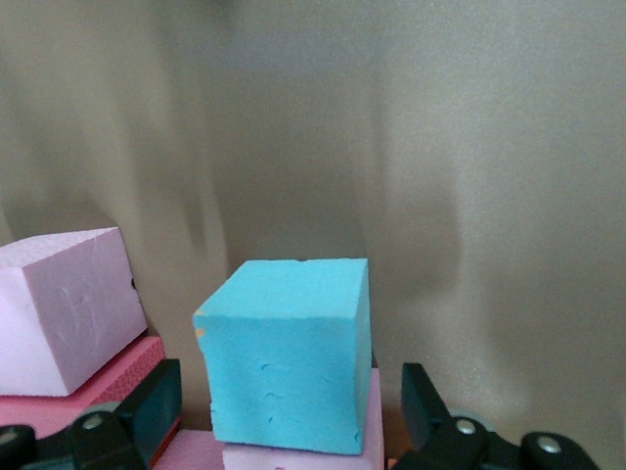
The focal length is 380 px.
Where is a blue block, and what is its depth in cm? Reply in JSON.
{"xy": [289, 358], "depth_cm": 13.6}
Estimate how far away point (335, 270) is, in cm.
17.0
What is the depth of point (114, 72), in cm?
18.0
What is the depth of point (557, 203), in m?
0.16
